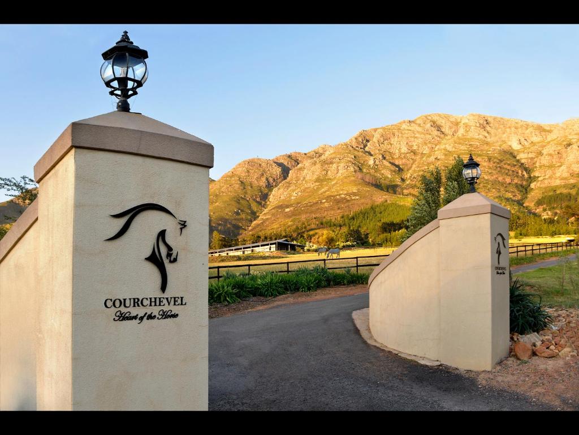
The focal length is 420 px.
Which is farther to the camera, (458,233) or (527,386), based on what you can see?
(458,233)

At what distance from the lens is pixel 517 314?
925 cm

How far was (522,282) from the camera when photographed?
16672 mm

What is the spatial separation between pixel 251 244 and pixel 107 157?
48.3 m

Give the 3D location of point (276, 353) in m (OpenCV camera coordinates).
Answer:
(-0.30, 3.02, 9.36)

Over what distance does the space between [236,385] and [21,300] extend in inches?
144

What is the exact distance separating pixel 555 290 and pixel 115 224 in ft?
55.1

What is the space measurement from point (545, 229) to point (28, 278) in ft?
226

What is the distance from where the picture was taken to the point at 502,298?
8.50m

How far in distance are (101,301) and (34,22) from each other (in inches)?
115

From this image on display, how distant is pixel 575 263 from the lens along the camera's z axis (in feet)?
61.3

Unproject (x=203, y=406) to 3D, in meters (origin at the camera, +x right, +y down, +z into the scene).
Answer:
(-0.92, 2.03, 4.52)

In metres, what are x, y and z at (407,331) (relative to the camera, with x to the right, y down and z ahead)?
(2.62, 2.52, 9.35)

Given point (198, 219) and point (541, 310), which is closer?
point (198, 219)

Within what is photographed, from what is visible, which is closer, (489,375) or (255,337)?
(489,375)

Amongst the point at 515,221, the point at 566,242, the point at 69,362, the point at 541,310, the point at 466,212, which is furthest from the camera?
the point at 515,221

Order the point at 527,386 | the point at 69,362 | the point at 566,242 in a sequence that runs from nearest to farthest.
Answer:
the point at 69,362 → the point at 527,386 → the point at 566,242

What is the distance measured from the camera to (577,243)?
38438mm

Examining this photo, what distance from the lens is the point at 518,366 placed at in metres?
7.81

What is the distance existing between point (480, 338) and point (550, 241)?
52509mm

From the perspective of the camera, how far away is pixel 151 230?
13.9 feet

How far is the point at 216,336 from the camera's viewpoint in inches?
435

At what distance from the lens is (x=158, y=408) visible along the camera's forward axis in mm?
4277
